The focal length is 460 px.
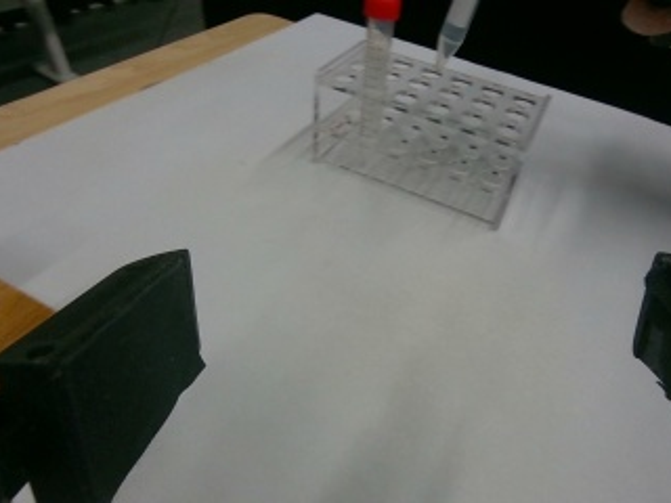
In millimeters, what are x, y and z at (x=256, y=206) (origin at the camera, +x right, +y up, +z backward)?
(-55, 32, -327)

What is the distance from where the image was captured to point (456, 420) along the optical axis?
0.725 ft

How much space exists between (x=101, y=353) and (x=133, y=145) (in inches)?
13.51

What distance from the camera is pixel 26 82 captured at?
64.15 inches

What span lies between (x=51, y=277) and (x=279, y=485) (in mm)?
179

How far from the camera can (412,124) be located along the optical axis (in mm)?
305

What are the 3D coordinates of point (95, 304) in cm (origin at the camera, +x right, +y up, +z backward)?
(-3.6, -0.8, -7.2)

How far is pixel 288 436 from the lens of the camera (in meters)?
0.21

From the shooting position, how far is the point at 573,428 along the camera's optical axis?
218 millimetres

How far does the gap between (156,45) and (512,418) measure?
207.4 centimetres

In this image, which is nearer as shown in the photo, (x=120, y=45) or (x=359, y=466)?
(x=359, y=466)

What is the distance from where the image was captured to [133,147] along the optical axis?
1.207ft

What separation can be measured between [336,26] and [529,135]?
0.39 meters

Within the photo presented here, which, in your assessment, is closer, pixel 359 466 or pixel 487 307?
pixel 359 466

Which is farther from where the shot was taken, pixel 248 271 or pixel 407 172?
pixel 407 172

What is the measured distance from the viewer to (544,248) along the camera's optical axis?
0.31 meters

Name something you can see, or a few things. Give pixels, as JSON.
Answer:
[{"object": "clear rack", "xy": [428, 130]}]

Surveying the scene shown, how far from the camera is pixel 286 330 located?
0.26 metres
